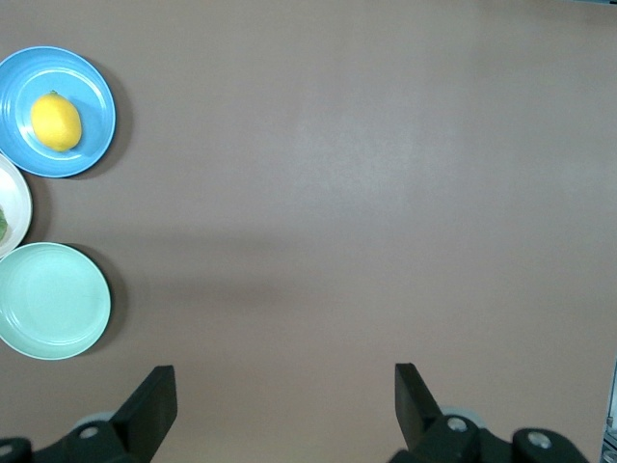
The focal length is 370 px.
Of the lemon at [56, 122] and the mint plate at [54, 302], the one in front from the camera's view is the lemon.
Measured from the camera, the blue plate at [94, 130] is 60.0 centimetres away.
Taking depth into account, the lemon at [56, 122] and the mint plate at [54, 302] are 30.1 centimetres apart.
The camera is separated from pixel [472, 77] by 61.8 centimetres.
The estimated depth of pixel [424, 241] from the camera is 64.6 centimetres.
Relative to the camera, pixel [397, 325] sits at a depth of 66.1 centimetres.
